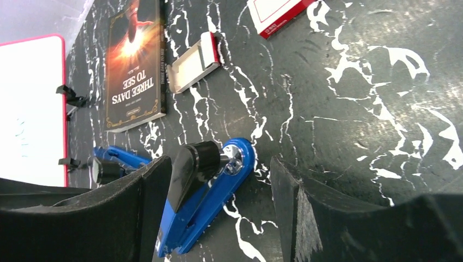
lateral correction for the book near <135, 67> (millimeters; positive means right): -137
range to the stapler near <211, 168> from gripper tips (millimeters): 35
fingertips to the book near <135, 67> along approach axis (millimeters): 228
